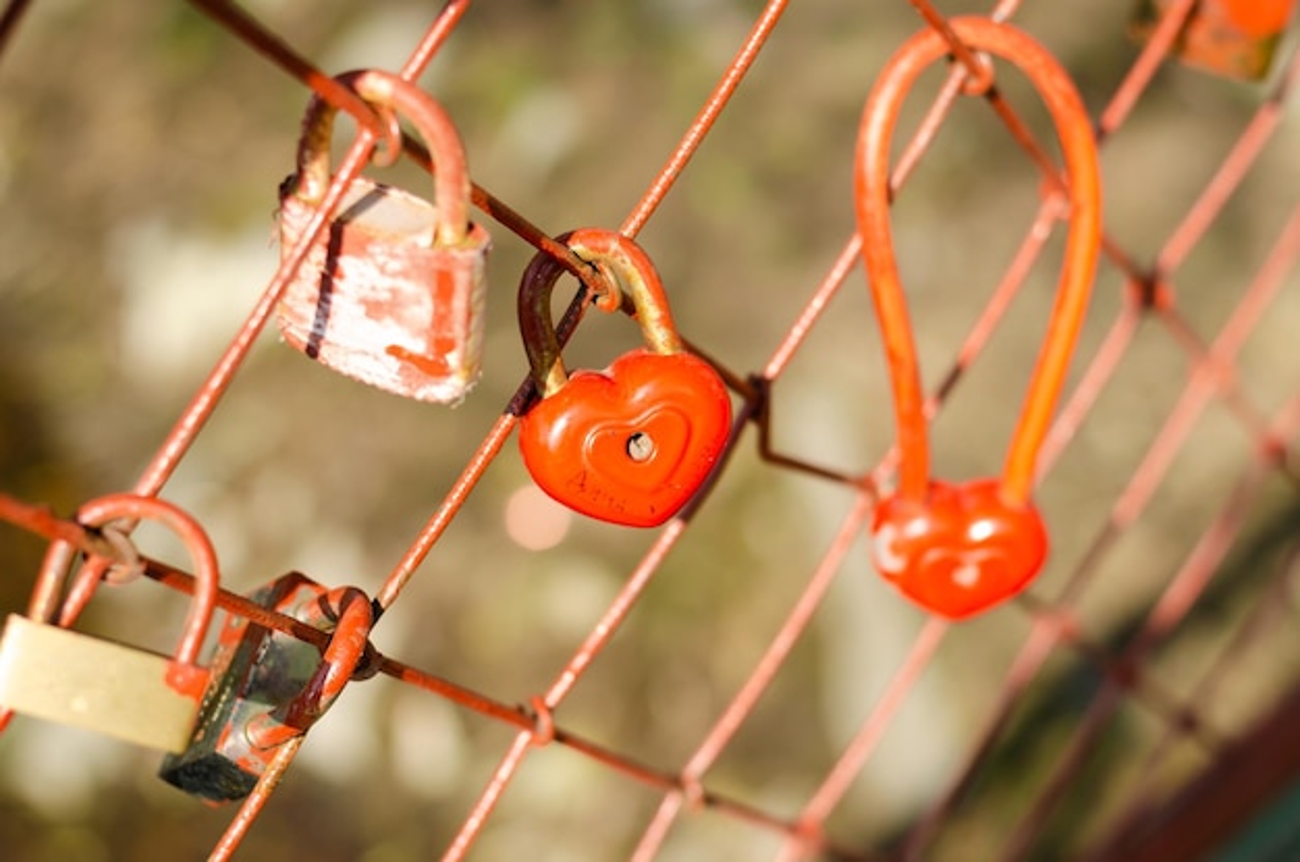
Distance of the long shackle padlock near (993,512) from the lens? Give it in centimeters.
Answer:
56.7 centimeters.
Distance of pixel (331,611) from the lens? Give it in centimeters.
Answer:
46.8 centimeters.
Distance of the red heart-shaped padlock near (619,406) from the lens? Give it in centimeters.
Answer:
46.3 centimeters.
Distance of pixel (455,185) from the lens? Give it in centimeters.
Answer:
41.1 centimeters.
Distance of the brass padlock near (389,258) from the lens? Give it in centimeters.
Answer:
42.0 centimeters.
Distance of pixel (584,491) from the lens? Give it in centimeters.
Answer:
46.7 centimeters.
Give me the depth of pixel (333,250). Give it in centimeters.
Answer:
Somewhere near 42.5 centimeters.
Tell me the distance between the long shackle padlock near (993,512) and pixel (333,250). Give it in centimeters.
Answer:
Around 21.6 centimeters, point to point.
